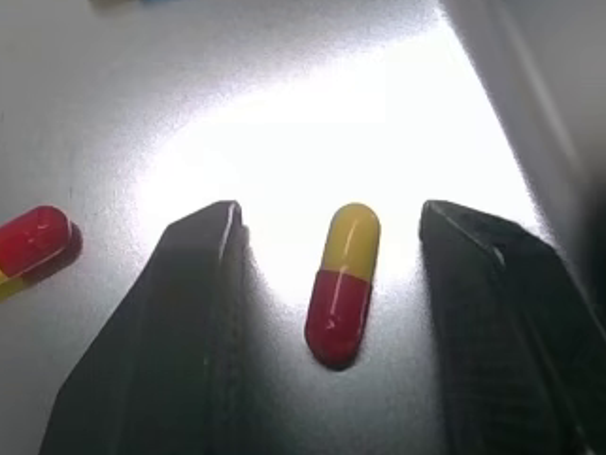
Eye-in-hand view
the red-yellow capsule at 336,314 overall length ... 2.2 cm
